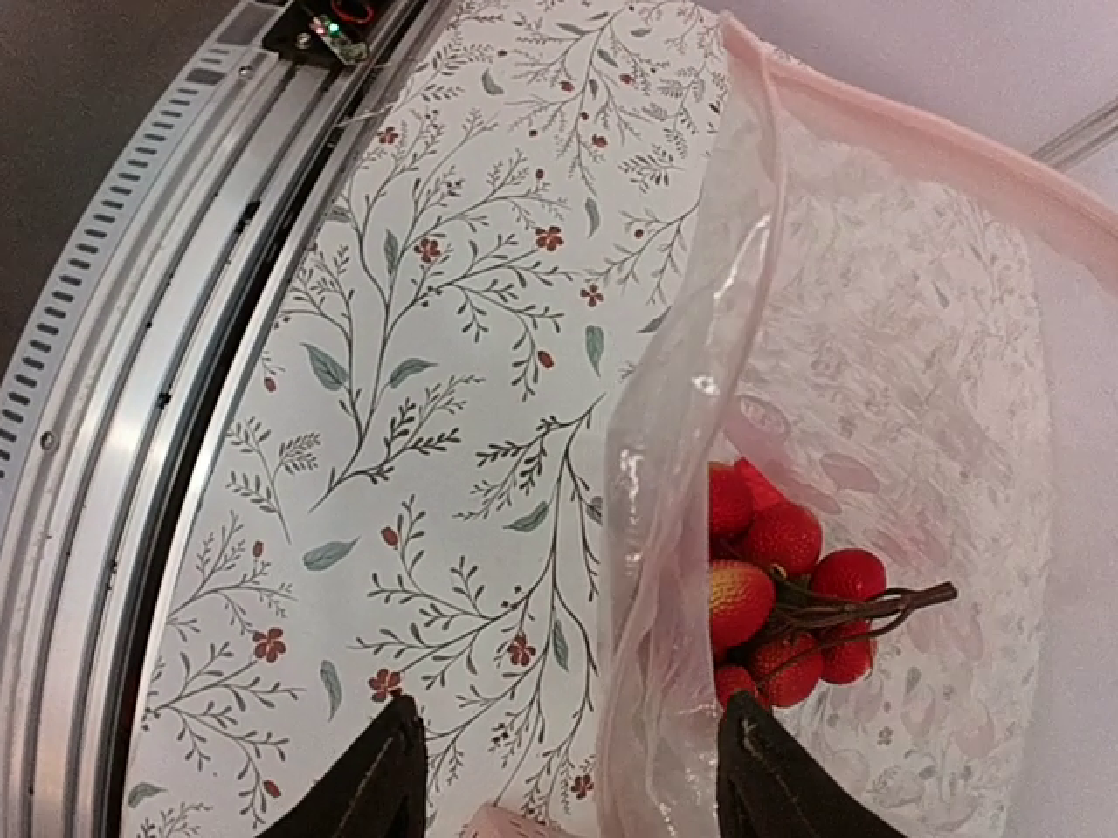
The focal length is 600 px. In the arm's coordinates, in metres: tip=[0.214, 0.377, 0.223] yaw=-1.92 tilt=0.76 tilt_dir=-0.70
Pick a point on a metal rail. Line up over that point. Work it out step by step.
Metal rail: pixel (158, 350)
Going straight down, the gripper lands at: (442, 623)
Gap right in the image ≈ -0.167 m
Gap up in the image ≈ 0.139 m
Image right, in the arm's axes = (cos(yaw), sin(yaw)) = (cos(-1.92), sin(-1.92)) = (-0.342, -0.940)
Image up, in the arm's axes = (-sin(yaw), cos(yaw)) = (0.940, -0.342)
Move = gap right * image right + gap up * image up = -0.167 * (-0.342, -0.940) + 0.139 * (0.940, -0.342) = (0.188, 0.109) m
Goal = tip + move = (0.214, 0.377) + (0.188, 0.109) = (0.402, 0.486) m
Length of the move = sqrt(0.188^2 + 0.109^2) = 0.217 m
Lined up before the move (within 0.02 m)? 0.217 >= 0.02, so no
